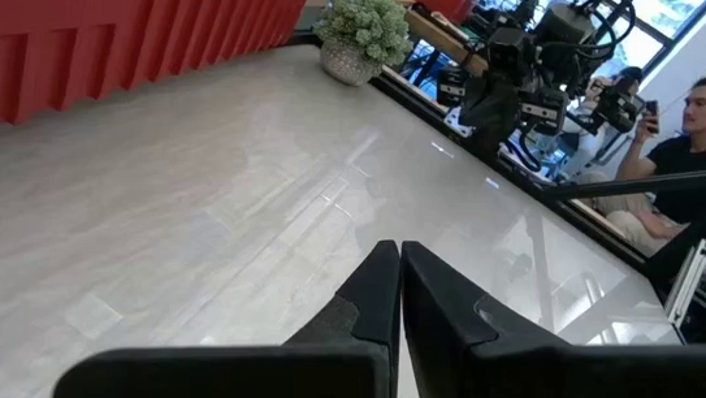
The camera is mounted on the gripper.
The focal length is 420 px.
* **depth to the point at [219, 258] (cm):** 29.6
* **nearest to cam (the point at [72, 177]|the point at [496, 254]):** point at [72, 177]
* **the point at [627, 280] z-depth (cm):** 66.8
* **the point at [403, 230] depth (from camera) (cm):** 44.4
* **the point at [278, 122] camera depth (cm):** 48.4
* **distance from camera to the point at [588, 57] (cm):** 56.8
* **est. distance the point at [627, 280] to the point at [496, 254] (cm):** 31.5
